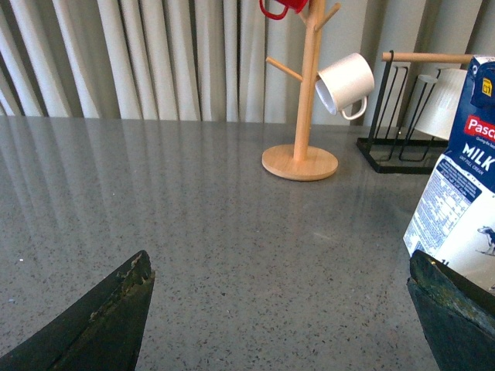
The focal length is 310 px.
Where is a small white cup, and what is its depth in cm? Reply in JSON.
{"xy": [346, 83], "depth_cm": 43.8}
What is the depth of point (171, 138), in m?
0.631
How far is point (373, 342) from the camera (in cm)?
24.1
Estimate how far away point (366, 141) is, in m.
0.631
